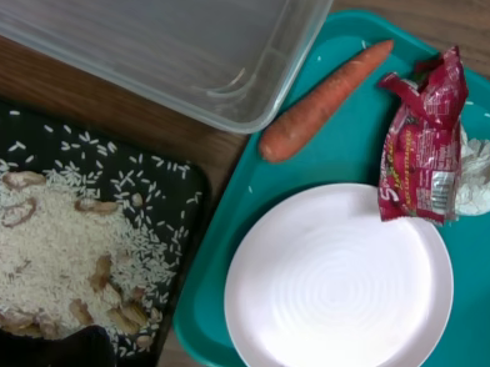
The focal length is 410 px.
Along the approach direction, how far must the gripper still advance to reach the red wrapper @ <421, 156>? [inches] 8.7in
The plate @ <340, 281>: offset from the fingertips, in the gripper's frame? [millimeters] Right 28mm, down 132mm, forward 203mm
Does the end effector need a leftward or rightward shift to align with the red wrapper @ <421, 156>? Right
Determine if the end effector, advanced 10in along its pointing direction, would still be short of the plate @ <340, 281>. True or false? False
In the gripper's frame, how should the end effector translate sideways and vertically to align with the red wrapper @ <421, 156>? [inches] Right 3.4in, down 1.1in
